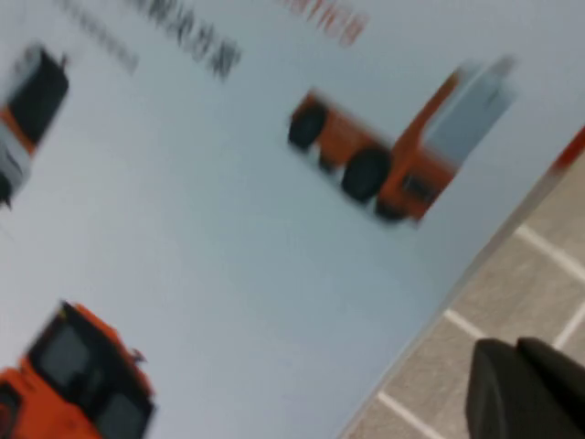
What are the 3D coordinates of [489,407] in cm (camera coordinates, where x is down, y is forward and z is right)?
(3.3, 10.4, 3.7)

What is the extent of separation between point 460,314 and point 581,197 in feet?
0.21

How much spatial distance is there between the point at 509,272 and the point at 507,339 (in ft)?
0.09

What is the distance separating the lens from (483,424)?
0.11 meters

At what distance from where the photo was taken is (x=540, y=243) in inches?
8.61

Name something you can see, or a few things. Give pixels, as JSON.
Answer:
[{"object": "cover", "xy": [228, 229]}]

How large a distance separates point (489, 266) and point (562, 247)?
29mm

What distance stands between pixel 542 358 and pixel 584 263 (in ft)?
0.44

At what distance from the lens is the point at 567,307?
0.22 m

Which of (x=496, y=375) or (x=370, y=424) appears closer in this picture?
(x=496, y=375)

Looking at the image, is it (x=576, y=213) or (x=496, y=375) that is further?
(x=576, y=213)

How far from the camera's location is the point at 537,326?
21.9 cm

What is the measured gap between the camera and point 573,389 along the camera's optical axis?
93 millimetres

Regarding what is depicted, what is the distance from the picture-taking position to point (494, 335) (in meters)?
0.22

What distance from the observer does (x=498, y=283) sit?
0.22 metres

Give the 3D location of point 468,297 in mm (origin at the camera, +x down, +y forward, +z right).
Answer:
(26, 220, 70)

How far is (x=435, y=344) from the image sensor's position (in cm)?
22.1
